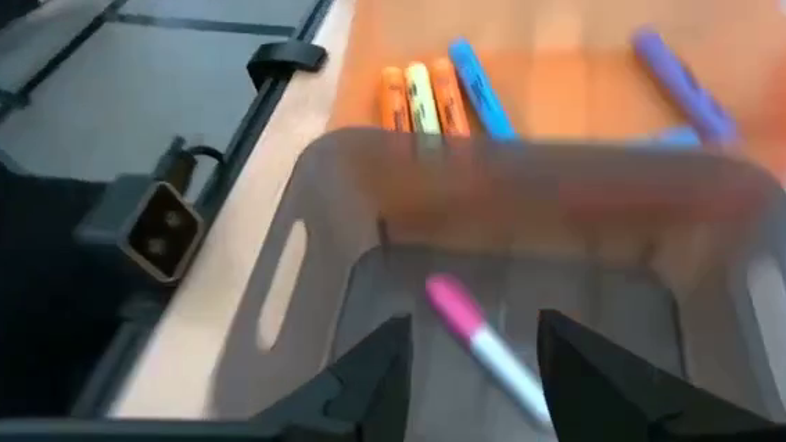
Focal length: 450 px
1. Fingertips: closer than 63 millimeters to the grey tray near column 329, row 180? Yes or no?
No
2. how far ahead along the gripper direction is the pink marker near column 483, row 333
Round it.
4 inches
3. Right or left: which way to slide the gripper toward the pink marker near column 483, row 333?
Right
